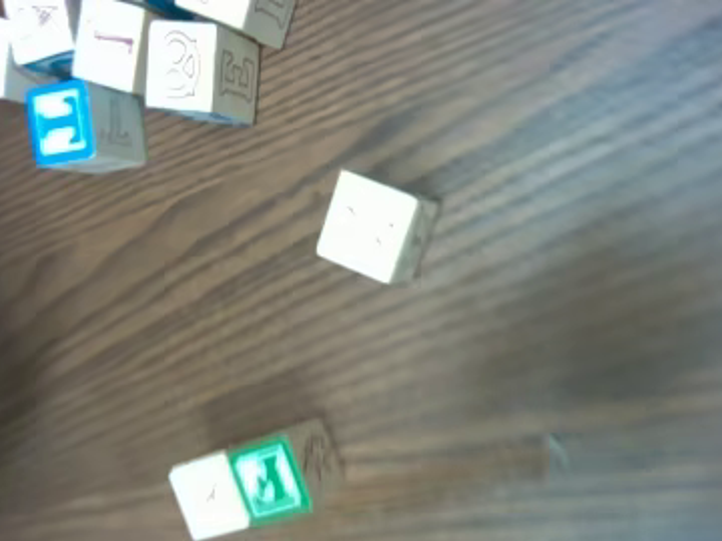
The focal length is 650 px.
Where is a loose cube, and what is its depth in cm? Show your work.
Pixel: (378, 227)
Edge pixels: (361, 273), (392, 186)
Span in pixels = √((392 - 361)² + (273 - 186)²) = 92 px
True span ≈ 3.1 cm
Distance from the camera = focal length · true span / span in pixels = 650 · 3.1 / 92 = 21.9 cm
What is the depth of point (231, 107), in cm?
24.3
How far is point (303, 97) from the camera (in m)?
0.25
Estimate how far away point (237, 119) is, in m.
0.25
